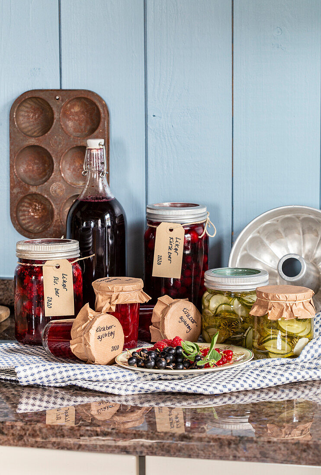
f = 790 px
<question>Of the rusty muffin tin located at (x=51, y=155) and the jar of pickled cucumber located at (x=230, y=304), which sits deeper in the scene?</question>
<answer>rusty muffin tin</answer>
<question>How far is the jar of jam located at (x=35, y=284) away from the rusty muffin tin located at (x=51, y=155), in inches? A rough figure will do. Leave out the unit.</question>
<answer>11</answer>
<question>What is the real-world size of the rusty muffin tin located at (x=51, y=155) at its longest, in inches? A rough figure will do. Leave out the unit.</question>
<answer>10</answer>
